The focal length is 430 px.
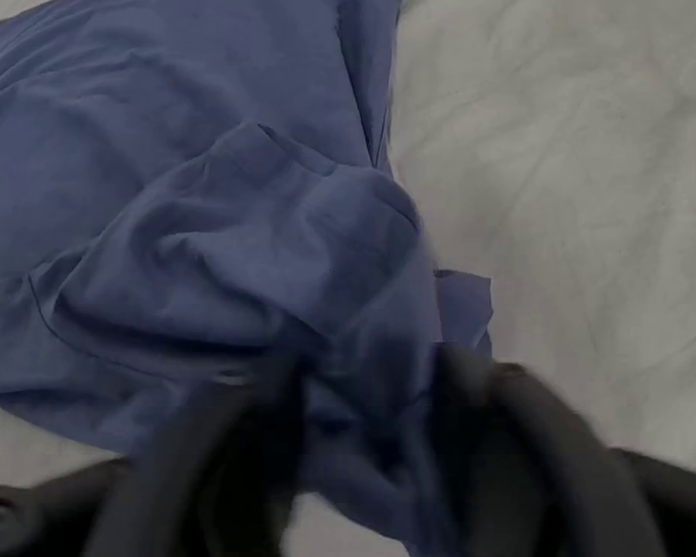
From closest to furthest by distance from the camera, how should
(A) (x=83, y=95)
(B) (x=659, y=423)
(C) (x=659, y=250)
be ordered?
(B) (x=659, y=423) < (C) (x=659, y=250) < (A) (x=83, y=95)

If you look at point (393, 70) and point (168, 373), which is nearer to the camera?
point (168, 373)

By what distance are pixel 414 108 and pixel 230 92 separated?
10.5 centimetres

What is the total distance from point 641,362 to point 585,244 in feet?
0.18

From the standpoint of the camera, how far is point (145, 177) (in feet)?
0.70

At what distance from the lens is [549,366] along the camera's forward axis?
15.5cm

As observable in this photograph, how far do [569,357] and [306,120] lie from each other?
165 mm

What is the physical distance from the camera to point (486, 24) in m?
0.22

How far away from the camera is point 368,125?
0.21 metres

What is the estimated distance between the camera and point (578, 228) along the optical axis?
171 mm

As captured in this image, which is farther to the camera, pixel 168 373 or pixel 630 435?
pixel 168 373

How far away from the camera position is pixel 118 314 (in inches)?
6.58

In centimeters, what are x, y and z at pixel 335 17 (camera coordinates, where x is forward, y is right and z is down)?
(23.6, -1.0, -16.2)

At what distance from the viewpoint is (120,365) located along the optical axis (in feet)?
0.57

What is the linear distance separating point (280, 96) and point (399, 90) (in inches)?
2.62

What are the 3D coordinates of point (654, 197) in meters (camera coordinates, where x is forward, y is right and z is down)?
(0.167, 0.144, -0.030)

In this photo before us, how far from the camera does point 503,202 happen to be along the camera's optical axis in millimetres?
183

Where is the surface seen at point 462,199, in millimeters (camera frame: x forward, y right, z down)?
(187, 52, -35)

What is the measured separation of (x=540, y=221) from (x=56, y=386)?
235mm

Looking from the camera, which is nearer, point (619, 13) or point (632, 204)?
point (632, 204)

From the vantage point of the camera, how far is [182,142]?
0.22m

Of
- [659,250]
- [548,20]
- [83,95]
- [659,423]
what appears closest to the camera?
[659,423]

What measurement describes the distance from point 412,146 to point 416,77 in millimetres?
49
